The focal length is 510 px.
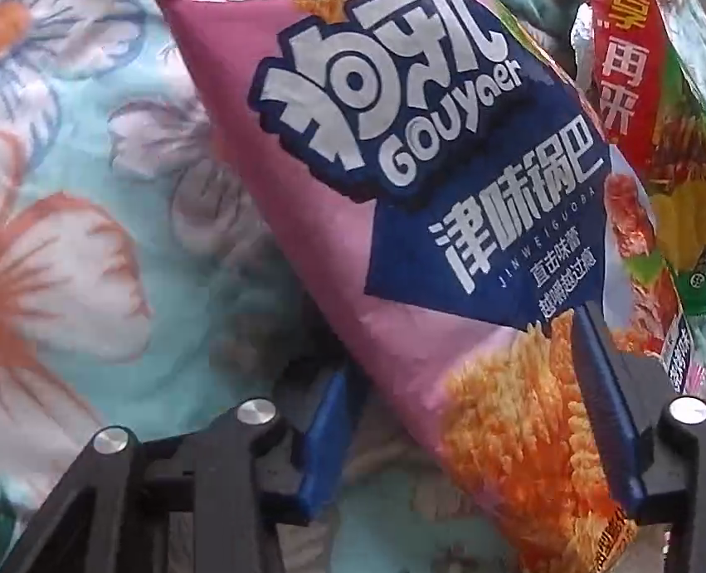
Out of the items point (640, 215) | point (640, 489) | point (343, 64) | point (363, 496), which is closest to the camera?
point (640, 489)

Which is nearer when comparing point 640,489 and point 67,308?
point 640,489

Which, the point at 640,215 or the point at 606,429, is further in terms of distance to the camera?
the point at 640,215

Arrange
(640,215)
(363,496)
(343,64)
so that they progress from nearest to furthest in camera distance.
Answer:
(343,64) < (363,496) < (640,215)

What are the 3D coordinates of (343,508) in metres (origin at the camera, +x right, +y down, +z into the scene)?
(-0.005, 0.054, 0.116)

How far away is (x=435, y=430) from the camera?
10.0cm

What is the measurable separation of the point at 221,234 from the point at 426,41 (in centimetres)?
6.1

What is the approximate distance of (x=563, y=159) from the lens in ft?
0.379

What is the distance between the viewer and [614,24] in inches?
6.07

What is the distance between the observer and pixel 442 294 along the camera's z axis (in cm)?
9.7

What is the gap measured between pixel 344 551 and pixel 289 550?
0.56 inches

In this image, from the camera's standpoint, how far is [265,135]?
0.083 meters

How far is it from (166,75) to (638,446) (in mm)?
123

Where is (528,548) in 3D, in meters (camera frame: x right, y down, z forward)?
(0.038, 0.067, 0.110)

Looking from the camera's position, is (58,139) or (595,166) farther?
(595,166)

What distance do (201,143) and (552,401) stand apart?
10.1 cm

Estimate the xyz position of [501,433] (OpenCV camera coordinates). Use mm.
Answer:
(30, 33, 105)

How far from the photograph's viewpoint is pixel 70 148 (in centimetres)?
9.4

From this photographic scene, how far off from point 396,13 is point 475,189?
4.0cm

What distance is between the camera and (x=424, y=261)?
0.096 metres

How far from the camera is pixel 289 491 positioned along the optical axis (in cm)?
7.6

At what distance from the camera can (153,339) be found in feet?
0.331

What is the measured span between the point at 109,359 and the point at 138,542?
0.038 meters
